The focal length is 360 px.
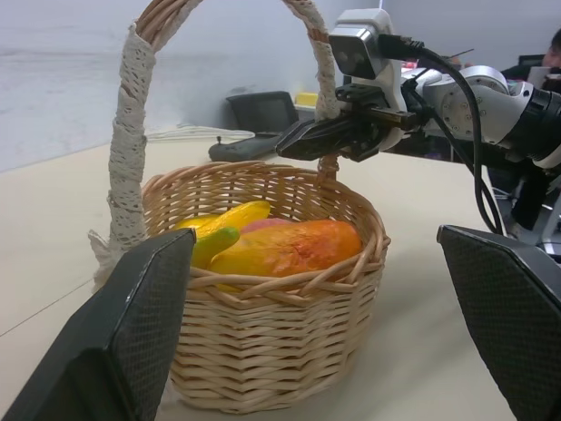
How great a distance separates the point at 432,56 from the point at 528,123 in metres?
0.127

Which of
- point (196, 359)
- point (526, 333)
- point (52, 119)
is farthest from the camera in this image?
point (52, 119)

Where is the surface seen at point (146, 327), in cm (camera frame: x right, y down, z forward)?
(-2.5, 2.2, 6.7)

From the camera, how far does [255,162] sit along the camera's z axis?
14.38 inches

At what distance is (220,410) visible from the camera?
21.6 centimetres

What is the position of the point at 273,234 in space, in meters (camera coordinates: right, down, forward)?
(-0.005, 0.017, 0.249)

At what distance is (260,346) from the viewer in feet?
0.641

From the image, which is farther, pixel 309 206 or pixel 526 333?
pixel 309 206

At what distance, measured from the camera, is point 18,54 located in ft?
2.105

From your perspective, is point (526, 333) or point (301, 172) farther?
point (301, 172)

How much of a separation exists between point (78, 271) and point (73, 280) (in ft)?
0.043

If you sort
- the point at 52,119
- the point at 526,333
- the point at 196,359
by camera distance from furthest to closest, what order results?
the point at 52,119 → the point at 196,359 → the point at 526,333

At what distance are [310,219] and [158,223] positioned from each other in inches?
5.61

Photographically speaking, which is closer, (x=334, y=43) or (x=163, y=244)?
(x=163, y=244)

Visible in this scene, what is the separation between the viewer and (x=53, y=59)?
0.693 metres

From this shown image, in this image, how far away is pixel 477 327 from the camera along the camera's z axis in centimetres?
8.4

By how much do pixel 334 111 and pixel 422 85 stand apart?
0.337 ft

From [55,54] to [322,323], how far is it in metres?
0.773

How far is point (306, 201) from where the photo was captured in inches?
13.59

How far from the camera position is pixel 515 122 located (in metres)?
0.312

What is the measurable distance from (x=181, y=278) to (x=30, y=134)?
2.558ft

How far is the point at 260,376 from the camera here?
0.209 meters

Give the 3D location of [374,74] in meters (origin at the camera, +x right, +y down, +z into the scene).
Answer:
(0.070, -0.102, 0.269)
